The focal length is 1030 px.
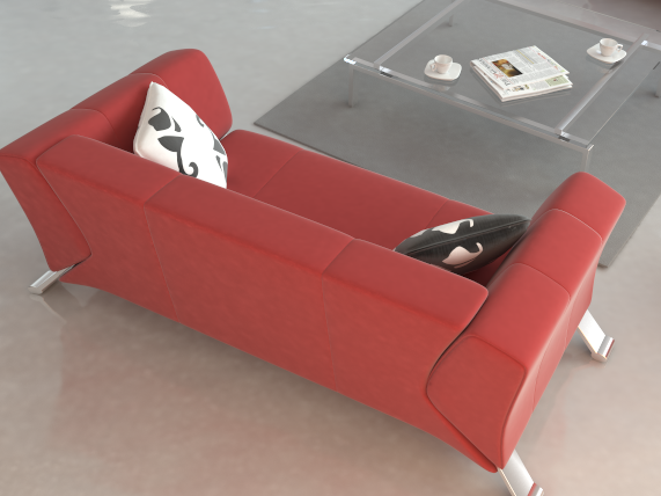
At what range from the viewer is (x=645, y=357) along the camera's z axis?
11.6ft

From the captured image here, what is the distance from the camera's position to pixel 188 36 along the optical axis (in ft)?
17.1

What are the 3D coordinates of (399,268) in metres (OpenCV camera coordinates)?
(0.19, 0.05, 2.77)

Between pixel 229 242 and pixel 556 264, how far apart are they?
35.8 inches

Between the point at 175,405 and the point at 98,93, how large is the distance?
1086 mm

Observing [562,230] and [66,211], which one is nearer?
[562,230]

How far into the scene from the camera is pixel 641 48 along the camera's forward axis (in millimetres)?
4617

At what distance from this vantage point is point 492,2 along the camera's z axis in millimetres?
4932

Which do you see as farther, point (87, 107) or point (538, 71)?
point (538, 71)

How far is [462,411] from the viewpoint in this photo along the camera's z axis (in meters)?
2.88

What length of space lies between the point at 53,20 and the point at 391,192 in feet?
8.52

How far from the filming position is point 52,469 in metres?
3.17

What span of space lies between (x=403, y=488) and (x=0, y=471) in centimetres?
121

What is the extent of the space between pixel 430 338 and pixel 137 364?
47.9 inches

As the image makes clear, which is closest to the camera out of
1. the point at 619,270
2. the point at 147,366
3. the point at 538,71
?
the point at 147,366

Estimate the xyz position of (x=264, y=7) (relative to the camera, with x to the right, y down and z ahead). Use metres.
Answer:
(-0.36, -1.30, 5.47)

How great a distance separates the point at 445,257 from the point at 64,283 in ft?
5.14

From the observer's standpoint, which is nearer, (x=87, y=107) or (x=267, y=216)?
(x=267, y=216)

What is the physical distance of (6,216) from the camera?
13.4 feet

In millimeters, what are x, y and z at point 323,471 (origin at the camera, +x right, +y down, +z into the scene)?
(-20, 673, 3173)

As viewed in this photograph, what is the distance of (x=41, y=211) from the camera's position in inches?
131

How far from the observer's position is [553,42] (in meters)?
4.64

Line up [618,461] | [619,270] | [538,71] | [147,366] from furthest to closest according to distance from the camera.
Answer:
[538,71], [619,270], [147,366], [618,461]
